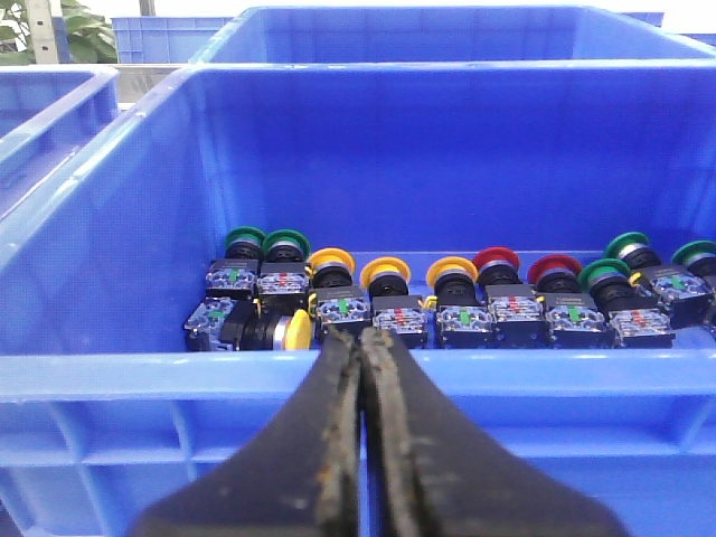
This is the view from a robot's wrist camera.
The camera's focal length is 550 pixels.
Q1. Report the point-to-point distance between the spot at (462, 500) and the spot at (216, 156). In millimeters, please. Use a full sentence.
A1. As the crow flies, the spot at (462, 500) to the spot at (216, 156) is 392 millimetres.

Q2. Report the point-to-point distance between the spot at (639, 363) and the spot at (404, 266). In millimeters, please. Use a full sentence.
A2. As the crow flies, the spot at (639, 363) to the spot at (404, 266) is 270 millimetres.

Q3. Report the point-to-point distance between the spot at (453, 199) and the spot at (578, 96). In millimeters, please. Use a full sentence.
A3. As the crow flies, the spot at (453, 199) to the spot at (578, 96) is 119 millimetres.

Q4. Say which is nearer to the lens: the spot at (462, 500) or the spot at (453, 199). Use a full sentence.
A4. In this photo, of the spot at (462, 500) and the spot at (453, 199), the one closer to the camera is the spot at (462, 500).

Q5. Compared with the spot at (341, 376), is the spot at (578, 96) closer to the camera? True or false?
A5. false

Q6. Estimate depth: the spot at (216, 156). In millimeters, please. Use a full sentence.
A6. The spot at (216, 156) is at a depth of 422 millimetres.

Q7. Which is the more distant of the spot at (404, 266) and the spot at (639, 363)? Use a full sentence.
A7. Of the spot at (404, 266) and the spot at (639, 363), the one sitting further away is the spot at (404, 266).

